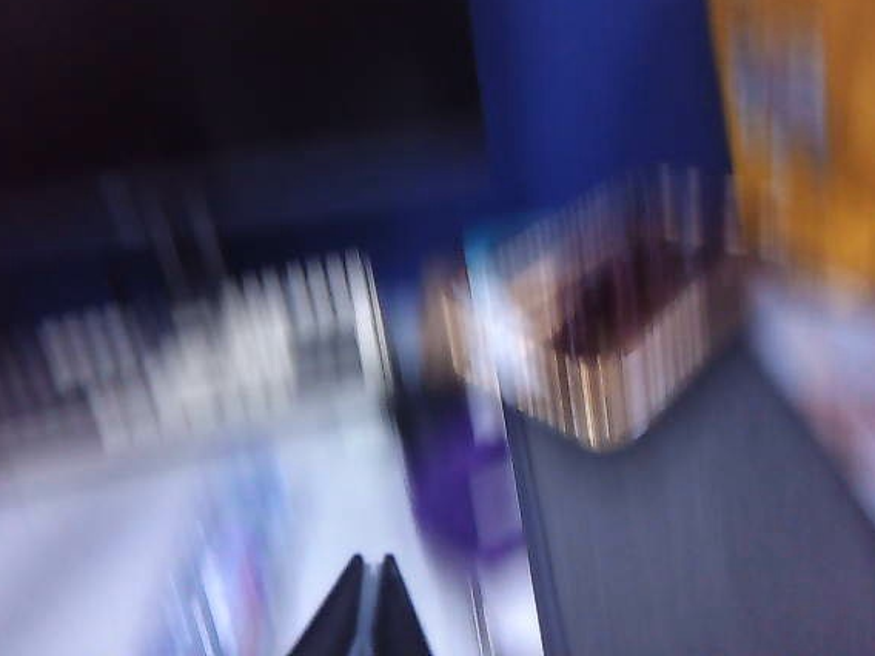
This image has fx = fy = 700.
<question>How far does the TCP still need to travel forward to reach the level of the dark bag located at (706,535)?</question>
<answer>17 cm</answer>
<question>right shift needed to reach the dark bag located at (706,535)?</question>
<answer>Yes</answer>
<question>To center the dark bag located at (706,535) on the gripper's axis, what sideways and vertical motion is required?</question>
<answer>14 cm right, then 20 cm down</answer>
